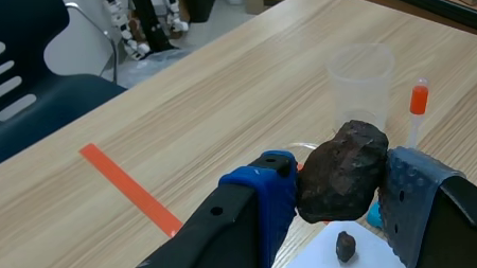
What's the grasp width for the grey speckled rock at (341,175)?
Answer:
About 2.6 cm
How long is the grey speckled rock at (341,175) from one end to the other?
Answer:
About 4.0 cm
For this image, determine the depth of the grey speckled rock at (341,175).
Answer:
About 14.3 cm
